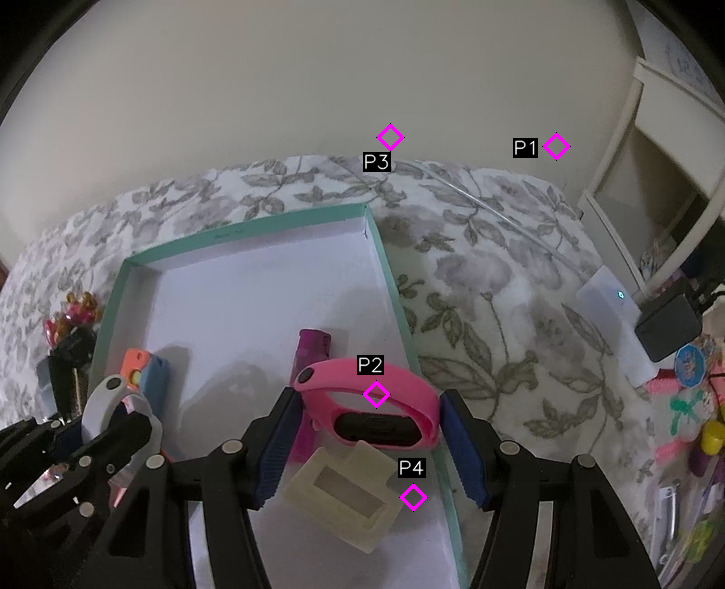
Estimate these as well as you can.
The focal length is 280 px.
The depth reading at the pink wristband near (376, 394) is 4 inches.
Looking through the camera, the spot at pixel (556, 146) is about 11 inches away.
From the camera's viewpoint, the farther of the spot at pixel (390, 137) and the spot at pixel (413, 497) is the spot at pixel (390, 137).
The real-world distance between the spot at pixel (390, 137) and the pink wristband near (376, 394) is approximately 13 inches.
